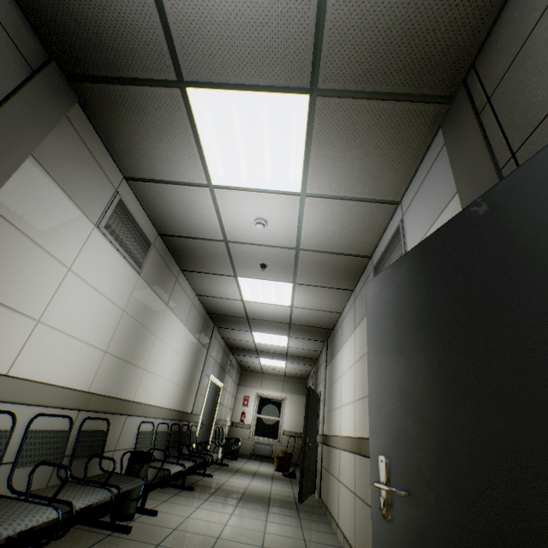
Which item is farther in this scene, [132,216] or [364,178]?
[132,216]

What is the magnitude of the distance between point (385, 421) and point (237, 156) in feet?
7.83

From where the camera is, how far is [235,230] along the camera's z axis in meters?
3.59

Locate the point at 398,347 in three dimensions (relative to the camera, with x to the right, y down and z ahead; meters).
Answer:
(0.62, 0.36, 1.37)

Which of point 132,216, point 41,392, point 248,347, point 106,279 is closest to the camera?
point 41,392

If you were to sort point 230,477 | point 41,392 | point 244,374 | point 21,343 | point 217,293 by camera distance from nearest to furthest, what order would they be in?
1. point 21,343
2. point 41,392
3. point 217,293
4. point 230,477
5. point 244,374

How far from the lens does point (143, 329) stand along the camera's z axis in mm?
3824

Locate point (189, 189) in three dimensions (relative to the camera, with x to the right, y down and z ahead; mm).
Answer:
(-941, -941, 3057)

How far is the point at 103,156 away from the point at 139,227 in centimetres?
92

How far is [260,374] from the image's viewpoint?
1248 centimetres

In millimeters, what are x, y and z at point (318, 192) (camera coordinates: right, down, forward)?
(463, -843, 2824)

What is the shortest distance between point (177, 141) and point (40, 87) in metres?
0.98

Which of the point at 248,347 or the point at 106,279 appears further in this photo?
the point at 248,347

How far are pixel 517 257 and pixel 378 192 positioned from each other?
1976mm

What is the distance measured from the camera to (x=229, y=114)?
2246mm

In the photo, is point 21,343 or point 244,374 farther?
point 244,374

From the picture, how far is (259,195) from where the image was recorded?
298 centimetres

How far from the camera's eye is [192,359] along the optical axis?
592cm

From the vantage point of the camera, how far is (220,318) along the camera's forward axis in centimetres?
676

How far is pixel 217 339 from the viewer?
7746 mm

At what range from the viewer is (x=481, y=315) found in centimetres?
98

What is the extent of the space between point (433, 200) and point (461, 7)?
1.10 meters

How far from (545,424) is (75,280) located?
3.17 m
